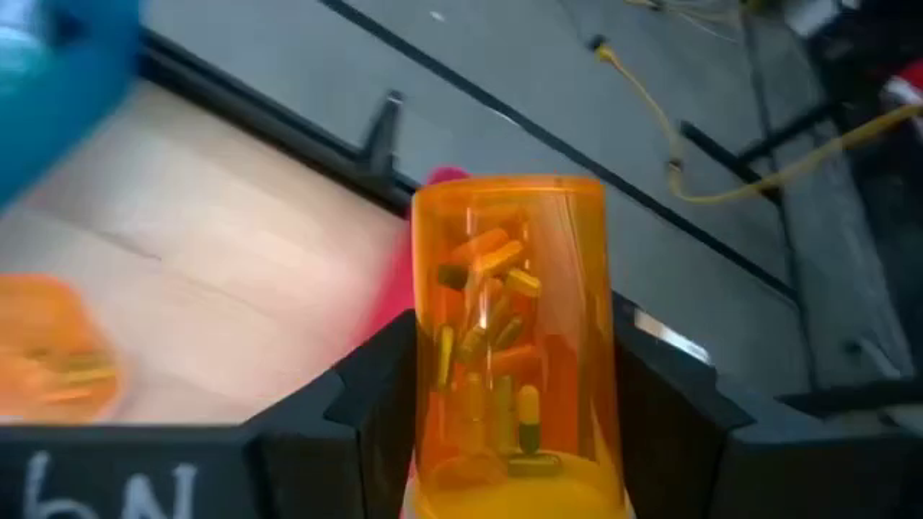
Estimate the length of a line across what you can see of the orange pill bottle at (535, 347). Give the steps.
Real size ≈ 3.5 cm
Edges: (418, 347), (612, 347)
Size in the image = 612 - 418 = 194 px
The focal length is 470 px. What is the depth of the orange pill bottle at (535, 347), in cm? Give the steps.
Depth = focal length × real size / size in the image = 470 × 3.5 / 194 = 8.5 cm
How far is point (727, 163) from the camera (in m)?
2.625
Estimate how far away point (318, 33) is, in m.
1.542
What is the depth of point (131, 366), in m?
0.219
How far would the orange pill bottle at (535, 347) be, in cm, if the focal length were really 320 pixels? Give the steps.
Depth = focal length × real size / size in the image = 320 × 3.5 / 194 = 5.8 cm
